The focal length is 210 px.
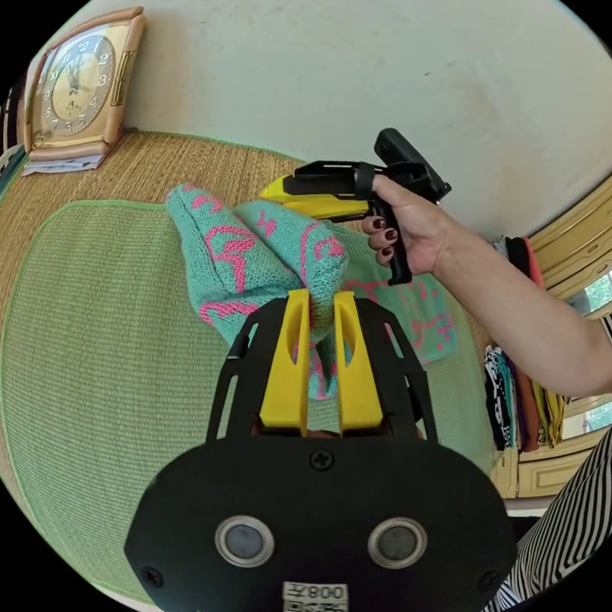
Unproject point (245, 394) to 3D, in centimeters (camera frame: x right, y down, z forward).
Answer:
(-2.2, 3.1, 7.2)

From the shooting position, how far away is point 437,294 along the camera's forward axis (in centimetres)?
42.7

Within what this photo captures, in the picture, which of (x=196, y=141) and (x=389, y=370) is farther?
(x=196, y=141)

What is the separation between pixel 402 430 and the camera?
0.057 metres

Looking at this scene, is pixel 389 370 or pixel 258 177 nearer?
pixel 389 370

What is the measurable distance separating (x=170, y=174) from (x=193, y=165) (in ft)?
0.165

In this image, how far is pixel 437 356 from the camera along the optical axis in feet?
1.251

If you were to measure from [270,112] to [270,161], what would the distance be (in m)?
0.111

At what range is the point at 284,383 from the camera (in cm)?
7.5

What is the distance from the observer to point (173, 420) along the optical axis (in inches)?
7.63

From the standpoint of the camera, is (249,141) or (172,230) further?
(249,141)

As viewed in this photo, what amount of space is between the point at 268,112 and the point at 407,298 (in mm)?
482

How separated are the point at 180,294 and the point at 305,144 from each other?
42.8 cm

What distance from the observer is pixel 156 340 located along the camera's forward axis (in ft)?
0.708

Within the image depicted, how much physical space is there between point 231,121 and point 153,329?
43.2 cm

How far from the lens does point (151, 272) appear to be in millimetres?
236

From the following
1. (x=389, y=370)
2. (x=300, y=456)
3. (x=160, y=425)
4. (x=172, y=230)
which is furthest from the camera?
(x=172, y=230)

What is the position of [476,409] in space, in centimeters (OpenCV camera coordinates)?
(44.4, 27.8, 41.0)

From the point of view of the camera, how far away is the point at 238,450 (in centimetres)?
5.0

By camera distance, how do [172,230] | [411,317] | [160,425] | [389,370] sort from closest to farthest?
[389,370]
[160,425]
[172,230]
[411,317]

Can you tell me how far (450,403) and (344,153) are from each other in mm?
633

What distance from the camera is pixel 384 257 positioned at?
20.9cm

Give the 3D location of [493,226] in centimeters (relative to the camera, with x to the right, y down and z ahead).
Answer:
(88.1, -37.7, 71.9)
